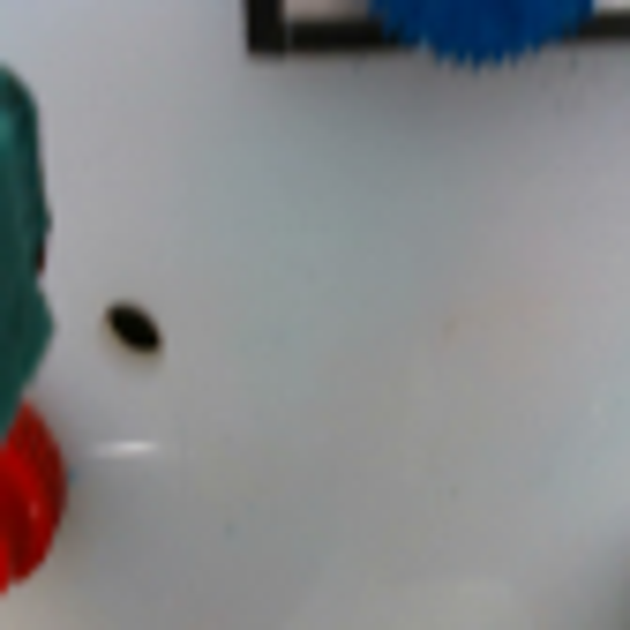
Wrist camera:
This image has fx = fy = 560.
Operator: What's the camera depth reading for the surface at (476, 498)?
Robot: The depth of the surface at (476, 498) is 16.3 inches.
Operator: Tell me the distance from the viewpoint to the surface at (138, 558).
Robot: From where the picture was taken, the surface at (138, 558) is about 17.9 inches away.
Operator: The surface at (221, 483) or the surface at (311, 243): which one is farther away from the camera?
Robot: Checking the surface at (221, 483) against the surface at (311, 243), the farther from the camera turns out to be the surface at (221, 483).
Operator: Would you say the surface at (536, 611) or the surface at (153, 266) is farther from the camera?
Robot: Comparing the surface at (153, 266) and the surface at (536, 611), the more distant object is the surface at (536, 611).
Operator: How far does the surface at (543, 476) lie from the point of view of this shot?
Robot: The distance between the lens and the surface at (543, 476) is 15.9 inches.
